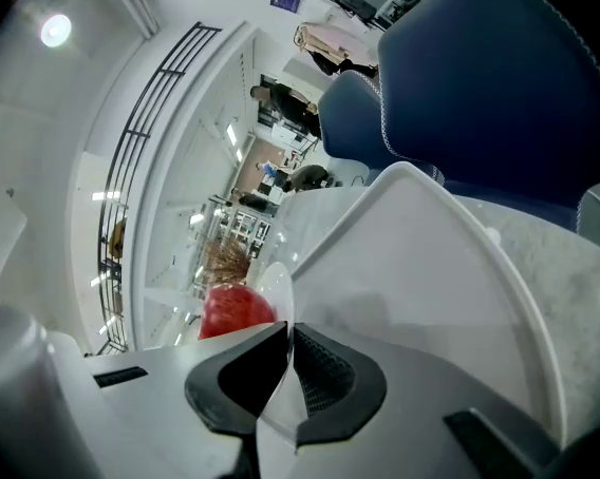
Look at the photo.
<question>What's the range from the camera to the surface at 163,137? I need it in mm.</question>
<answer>Roughly 1685 mm</answer>
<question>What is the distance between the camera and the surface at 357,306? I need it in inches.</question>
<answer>Roughly 6.1 in</answer>
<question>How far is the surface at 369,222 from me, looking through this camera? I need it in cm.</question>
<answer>Roughly 18.1 cm</answer>
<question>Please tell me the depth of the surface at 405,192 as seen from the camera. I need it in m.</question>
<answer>Roughly 0.143 m</answer>
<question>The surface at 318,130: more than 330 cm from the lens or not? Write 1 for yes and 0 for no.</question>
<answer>0</answer>
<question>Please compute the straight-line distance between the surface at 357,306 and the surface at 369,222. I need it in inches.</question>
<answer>Roughly 3.8 in</answer>
